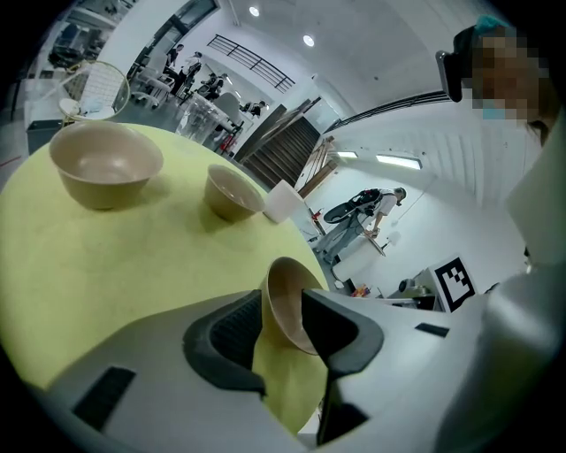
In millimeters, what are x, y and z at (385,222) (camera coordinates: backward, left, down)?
(-2051, -1831, -55)

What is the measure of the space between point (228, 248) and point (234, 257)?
0.048 feet

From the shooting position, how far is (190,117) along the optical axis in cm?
18.9

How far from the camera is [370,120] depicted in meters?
2.071

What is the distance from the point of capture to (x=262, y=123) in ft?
6.266

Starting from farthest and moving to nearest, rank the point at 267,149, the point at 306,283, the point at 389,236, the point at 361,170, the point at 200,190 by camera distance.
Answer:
the point at 361,170, the point at 267,149, the point at 389,236, the point at 200,190, the point at 306,283

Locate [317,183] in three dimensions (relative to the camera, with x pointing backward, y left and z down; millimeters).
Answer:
(-2449, -659, -803)

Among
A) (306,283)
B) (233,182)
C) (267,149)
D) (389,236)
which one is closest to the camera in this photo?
(306,283)

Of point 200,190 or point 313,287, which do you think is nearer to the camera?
point 313,287

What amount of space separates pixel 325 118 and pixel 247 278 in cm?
751.3

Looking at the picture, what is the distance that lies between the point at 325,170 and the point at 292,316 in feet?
8.536

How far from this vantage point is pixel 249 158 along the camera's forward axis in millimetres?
2429

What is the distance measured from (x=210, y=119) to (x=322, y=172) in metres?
2.462

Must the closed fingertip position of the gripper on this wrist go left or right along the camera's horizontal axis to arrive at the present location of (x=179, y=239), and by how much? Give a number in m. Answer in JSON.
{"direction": "left", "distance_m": 0.117}

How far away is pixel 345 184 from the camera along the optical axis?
12.232 ft

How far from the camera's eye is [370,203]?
1533mm

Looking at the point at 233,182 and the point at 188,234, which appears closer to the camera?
the point at 188,234

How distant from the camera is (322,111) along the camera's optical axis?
501.2cm

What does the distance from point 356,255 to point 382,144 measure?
8.430 ft

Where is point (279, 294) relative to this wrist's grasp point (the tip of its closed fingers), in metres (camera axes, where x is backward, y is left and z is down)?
(-0.036, 0.012, 0.027)

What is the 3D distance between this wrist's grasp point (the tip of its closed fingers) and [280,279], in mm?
43

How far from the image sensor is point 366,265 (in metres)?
1.659

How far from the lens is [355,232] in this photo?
5.730ft

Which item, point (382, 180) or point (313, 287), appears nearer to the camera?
point (313, 287)

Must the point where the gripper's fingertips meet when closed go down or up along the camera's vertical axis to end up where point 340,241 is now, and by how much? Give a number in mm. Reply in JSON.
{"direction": "down", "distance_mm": 188}

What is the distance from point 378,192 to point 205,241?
1970 mm

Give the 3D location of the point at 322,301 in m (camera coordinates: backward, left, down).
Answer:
(-0.076, -0.025, 0.047)
